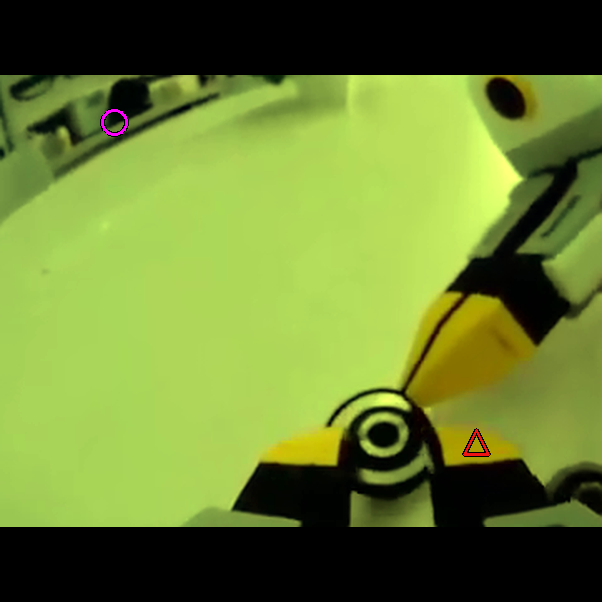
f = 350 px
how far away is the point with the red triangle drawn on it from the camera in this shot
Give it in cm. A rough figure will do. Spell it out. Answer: nine centimetres
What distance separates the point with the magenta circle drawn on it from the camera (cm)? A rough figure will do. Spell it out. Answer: one hundred seventy-five centimetres
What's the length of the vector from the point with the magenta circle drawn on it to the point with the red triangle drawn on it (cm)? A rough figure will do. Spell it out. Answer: two hundred thirty-three centimetres
